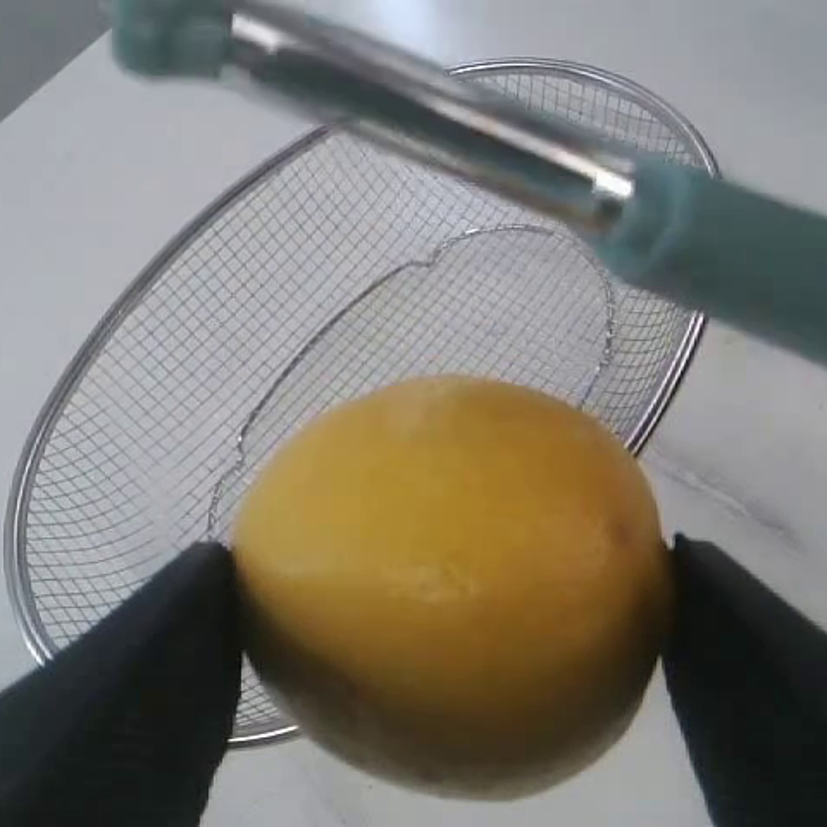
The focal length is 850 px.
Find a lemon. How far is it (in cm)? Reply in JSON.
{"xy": [452, 555], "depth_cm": 9.5}
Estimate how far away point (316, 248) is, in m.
0.415
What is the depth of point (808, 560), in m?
0.305
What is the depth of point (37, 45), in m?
0.675
